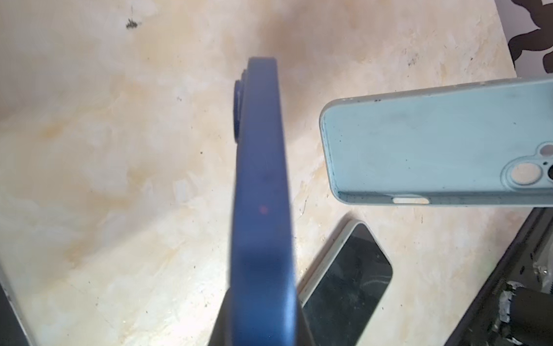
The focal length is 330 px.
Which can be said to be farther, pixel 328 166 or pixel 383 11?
pixel 383 11

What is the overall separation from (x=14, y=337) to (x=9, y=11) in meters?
0.17

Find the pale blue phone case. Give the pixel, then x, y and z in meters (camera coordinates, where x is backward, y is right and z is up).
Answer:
(441, 145), at (-0.211, 0.102, 0.018)

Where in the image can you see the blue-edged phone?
[263,196]

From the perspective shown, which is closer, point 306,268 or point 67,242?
point 67,242

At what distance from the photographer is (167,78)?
0.23 m

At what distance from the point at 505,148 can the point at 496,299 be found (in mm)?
345

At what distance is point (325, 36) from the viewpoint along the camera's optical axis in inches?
12.51

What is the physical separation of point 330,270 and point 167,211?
156 millimetres

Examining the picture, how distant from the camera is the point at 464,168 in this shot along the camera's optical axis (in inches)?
8.50

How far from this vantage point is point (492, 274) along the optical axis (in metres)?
0.49

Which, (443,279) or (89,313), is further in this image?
(443,279)

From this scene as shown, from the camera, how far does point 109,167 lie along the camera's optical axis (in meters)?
0.21

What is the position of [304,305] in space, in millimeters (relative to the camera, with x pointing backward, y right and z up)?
(-292, 22, -100)

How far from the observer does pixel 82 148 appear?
20.0 centimetres

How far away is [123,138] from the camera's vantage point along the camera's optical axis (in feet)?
0.70

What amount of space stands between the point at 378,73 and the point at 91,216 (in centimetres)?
30.8

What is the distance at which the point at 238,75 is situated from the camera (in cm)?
26.3

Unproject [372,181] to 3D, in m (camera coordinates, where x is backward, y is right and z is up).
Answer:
(-0.240, 0.067, -0.004)
